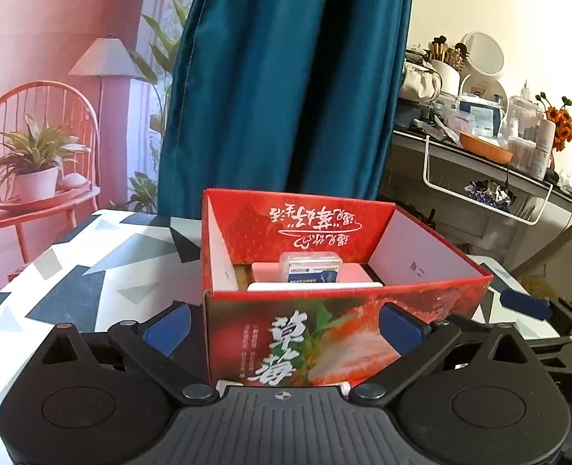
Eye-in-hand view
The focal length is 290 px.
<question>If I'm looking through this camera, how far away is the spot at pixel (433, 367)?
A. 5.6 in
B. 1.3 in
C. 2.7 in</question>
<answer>C.</answer>
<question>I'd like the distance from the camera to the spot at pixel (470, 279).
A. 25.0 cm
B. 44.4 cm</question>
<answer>A.</answer>
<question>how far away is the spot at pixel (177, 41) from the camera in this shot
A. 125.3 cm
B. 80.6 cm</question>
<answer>B.</answer>
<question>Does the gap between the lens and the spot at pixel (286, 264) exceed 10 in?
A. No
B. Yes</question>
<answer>B.</answer>
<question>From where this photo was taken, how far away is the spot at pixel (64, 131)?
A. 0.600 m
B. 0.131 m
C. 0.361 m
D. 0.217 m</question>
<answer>A.</answer>
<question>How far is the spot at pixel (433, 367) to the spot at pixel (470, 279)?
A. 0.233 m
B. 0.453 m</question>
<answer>A.</answer>
